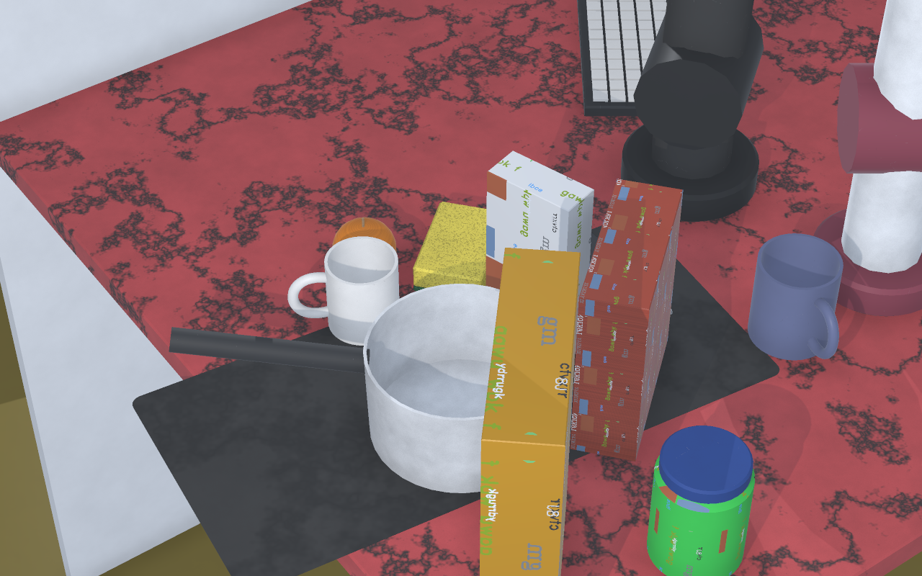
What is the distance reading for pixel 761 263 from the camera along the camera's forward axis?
1.733 meters

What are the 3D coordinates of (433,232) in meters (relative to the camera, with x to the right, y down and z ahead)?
(-0.027, -0.055, 1.856)

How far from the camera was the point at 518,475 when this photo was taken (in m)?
1.321

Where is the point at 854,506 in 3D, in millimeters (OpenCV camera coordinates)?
(341, 190, 1635)

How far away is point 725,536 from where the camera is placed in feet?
5.012

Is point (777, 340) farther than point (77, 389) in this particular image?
No

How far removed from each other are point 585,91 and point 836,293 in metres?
0.439

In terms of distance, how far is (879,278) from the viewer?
70.85 inches

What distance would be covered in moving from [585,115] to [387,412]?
1.817ft

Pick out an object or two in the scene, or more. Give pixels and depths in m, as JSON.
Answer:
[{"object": "box", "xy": [624, 319], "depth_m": 1.561}]

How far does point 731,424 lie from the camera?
1.707 meters

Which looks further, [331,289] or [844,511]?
[331,289]

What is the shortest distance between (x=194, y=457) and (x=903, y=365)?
26.02 inches

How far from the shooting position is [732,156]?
1.936m

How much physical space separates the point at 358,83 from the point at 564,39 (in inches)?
9.69

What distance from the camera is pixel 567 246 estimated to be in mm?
1658

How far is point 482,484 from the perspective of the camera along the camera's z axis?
4.366ft

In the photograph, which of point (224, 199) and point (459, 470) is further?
point (224, 199)
